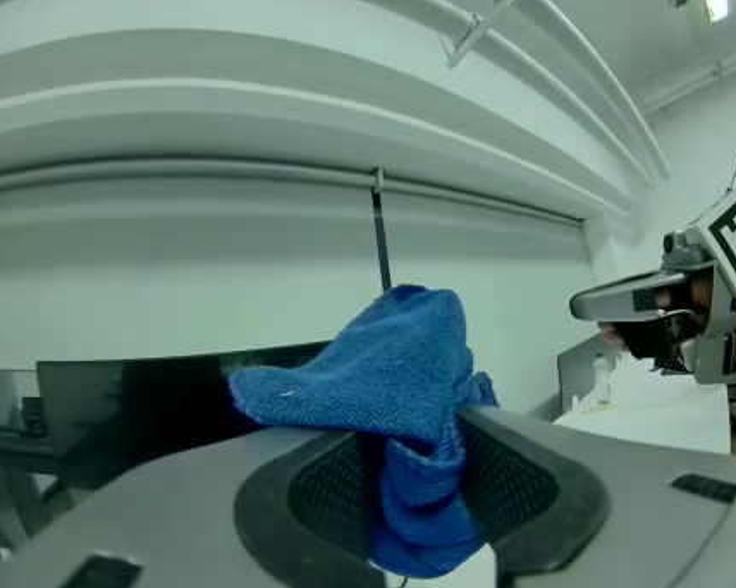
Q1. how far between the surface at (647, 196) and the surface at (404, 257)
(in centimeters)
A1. Just about 274.5 cm.

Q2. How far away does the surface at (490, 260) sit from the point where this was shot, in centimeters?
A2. 113.6 cm from the camera.

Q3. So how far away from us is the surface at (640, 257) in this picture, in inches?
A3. Maybe 66.8 in.

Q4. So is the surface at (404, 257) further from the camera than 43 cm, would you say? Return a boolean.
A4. true

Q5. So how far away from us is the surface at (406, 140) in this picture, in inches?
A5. Depth: 31.0 in.

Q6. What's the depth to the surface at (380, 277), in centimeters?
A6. Its depth is about 92.2 cm.

